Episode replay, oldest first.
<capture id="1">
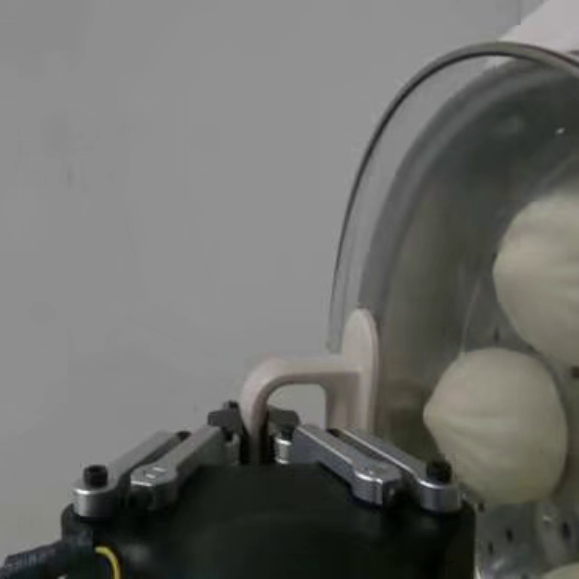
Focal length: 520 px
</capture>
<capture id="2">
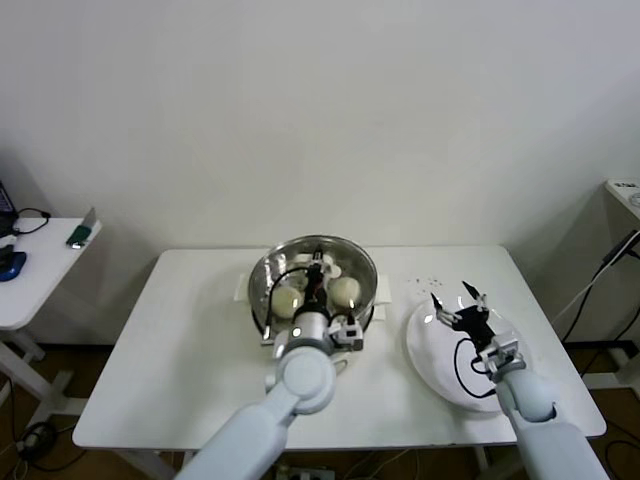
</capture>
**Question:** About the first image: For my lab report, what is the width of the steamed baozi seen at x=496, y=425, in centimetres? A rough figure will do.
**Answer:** Just about 6cm.

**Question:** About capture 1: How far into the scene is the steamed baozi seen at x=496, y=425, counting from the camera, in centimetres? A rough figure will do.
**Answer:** Maybe 24cm.

